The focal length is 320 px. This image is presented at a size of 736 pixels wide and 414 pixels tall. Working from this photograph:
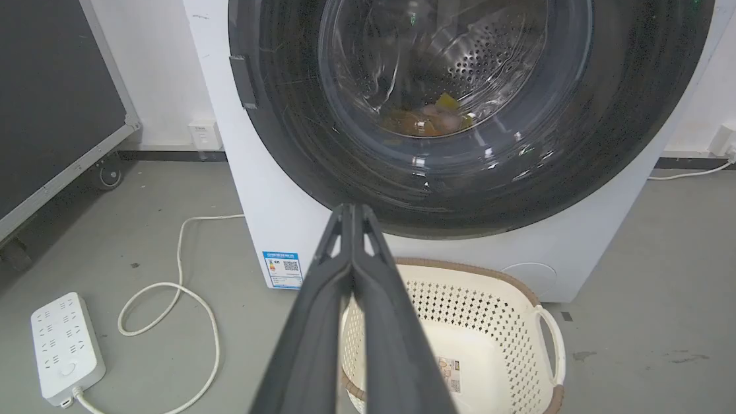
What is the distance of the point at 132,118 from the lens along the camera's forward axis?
1028mm

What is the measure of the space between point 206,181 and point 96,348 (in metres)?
0.585

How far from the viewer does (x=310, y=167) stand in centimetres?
43.5

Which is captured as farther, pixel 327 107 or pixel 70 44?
pixel 70 44

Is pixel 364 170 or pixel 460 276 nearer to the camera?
pixel 364 170

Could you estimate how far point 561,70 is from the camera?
1.263 ft

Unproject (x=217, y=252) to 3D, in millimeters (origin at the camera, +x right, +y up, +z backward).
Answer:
(-380, -116, -800)

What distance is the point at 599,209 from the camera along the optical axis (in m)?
0.489

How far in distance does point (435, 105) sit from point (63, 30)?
38.98 inches

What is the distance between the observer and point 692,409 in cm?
50.9

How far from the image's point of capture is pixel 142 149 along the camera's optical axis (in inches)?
44.55

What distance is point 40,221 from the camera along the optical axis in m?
0.917

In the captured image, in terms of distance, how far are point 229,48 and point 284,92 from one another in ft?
0.251

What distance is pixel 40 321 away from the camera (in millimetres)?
621

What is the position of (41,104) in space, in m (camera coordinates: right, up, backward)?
(-0.808, 0.253, -0.726)

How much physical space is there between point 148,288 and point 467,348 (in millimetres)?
696

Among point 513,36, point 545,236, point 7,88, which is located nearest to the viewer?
point 513,36

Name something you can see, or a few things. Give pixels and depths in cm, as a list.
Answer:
- black case (16,96): 66.3 cm
